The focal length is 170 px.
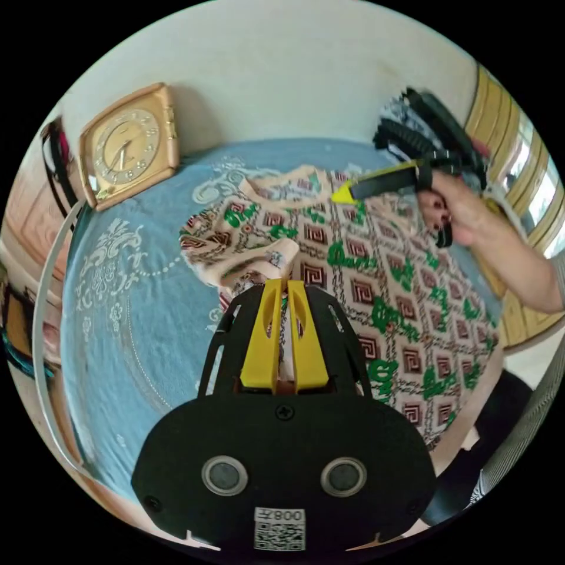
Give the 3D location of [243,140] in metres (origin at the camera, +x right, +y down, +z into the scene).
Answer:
(-0.160, -0.558, 0.472)

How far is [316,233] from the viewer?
290 mm

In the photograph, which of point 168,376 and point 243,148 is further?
point 243,148

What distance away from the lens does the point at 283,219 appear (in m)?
0.301

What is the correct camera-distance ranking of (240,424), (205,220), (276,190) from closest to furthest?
(240,424) < (205,220) < (276,190)

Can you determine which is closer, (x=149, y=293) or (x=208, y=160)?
(x=149, y=293)

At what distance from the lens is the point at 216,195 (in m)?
0.328

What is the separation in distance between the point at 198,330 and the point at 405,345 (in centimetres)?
31.1

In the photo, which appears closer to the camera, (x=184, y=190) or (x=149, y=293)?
(x=149, y=293)

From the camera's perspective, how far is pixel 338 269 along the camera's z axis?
0.259 metres

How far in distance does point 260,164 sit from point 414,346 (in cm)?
55.7

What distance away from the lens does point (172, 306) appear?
0.217 meters

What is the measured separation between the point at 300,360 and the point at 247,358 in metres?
0.024

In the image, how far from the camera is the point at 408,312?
0.231 metres

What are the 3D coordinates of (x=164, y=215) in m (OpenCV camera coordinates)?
(-0.277, -0.162, 0.298)

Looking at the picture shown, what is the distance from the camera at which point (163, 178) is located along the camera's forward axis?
0.352 metres

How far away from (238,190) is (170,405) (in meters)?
0.419

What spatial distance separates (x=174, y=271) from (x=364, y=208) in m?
0.415

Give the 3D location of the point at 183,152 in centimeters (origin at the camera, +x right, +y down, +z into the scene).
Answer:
(-37.0, -49.0, 41.2)

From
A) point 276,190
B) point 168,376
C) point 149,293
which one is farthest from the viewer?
point 276,190

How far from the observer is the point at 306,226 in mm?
297

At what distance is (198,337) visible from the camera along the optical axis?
0.202m

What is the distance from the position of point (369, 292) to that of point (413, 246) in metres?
0.192
